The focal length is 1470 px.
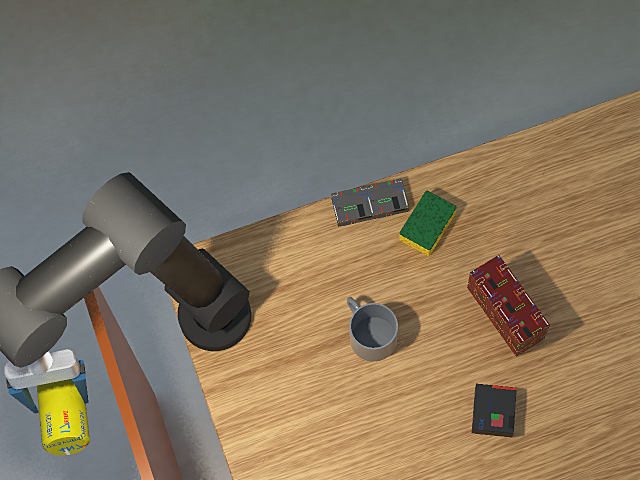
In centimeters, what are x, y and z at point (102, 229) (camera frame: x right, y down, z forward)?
(-31.2, -1.5, 210.5)

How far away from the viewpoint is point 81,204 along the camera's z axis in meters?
3.78

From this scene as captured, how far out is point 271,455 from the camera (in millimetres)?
2636

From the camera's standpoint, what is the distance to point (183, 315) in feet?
8.86

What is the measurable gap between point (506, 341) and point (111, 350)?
71.7 centimetres

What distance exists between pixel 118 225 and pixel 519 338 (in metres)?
0.85

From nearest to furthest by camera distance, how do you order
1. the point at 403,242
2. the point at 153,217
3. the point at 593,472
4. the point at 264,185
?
the point at 153,217 < the point at 593,472 < the point at 403,242 < the point at 264,185

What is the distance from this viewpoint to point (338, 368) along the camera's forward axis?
2690 millimetres

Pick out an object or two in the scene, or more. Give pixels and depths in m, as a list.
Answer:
- sponge [427, 223]: 2.748 m
- box [494, 410]: 2.622 m

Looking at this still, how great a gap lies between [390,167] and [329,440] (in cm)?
127.9

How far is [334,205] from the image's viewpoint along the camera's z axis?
9.125 ft

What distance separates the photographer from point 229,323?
268.8cm

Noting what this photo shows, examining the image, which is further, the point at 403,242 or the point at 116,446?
the point at 116,446

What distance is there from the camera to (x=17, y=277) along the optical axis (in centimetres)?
216.4

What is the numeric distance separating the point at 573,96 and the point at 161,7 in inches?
44.50

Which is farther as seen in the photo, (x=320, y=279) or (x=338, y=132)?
(x=338, y=132)

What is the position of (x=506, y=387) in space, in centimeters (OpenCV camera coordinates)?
(33.5, 26.5, 263.6)

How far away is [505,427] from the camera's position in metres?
2.61
